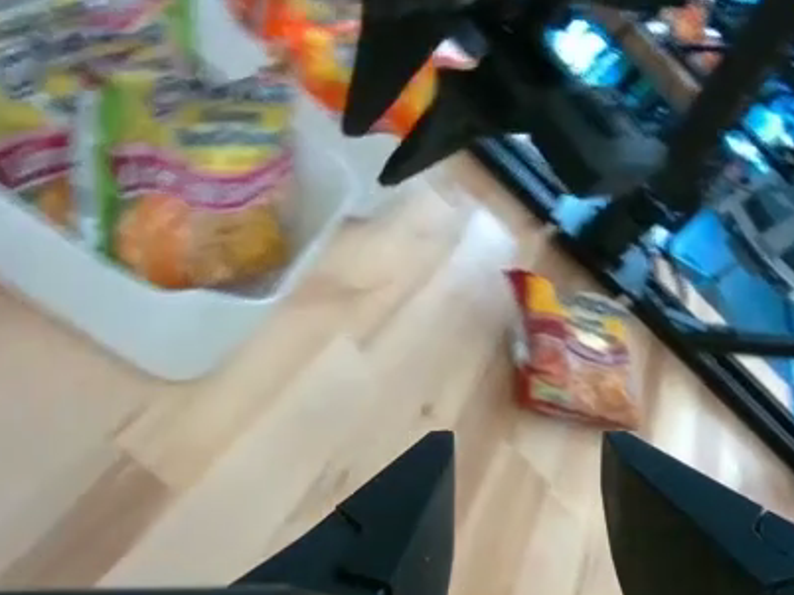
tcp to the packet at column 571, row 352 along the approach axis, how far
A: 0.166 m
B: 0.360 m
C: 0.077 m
B: 0.360 m
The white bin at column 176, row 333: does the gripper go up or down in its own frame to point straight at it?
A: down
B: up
A: down
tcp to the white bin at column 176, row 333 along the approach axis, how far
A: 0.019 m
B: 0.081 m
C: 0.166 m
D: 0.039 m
C: 0.166 m
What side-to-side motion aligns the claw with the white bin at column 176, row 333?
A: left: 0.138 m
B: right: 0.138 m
A: left: 0.138 m
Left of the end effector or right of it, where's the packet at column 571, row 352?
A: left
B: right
B: right
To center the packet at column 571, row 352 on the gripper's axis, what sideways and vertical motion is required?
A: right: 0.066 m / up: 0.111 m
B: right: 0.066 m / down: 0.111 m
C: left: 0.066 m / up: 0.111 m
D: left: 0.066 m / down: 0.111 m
B: right: 0.066 m / down: 0.111 m
